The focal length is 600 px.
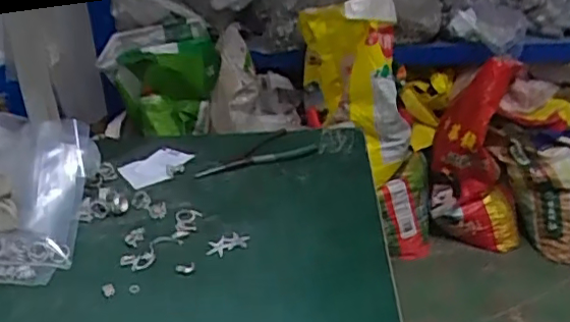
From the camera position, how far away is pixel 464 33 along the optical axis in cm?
183.3

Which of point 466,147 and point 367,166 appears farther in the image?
point 466,147

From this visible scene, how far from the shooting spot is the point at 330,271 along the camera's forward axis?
0.62 m

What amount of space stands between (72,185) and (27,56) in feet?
0.62

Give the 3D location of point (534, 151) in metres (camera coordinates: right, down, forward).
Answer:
(0.720, -0.028, 1.719)

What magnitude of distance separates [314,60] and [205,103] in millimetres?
333

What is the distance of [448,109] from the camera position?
5.959ft

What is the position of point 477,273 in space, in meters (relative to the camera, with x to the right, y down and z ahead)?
(0.572, 0.334, 1.771)

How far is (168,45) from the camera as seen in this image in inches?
61.67

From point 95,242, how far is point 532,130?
142.0 centimetres

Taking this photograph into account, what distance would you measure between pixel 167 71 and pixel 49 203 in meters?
1.21

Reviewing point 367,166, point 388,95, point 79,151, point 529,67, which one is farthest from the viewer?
point 529,67

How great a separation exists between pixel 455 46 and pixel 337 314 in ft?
4.74

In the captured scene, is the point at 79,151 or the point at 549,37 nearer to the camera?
the point at 79,151

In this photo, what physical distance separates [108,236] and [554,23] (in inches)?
63.21

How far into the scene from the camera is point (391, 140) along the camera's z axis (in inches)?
67.13

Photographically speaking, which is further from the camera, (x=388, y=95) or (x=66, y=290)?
(x=388, y=95)

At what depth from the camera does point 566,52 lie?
6.001 ft

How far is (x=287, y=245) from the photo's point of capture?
2.153 feet

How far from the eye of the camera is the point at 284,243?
25.89 inches

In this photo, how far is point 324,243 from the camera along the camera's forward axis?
654 millimetres

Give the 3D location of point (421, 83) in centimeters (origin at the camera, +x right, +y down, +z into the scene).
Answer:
(41.8, -23.8, 182.2)

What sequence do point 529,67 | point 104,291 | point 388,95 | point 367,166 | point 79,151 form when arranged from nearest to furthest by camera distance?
point 104,291 < point 79,151 < point 367,166 < point 388,95 < point 529,67
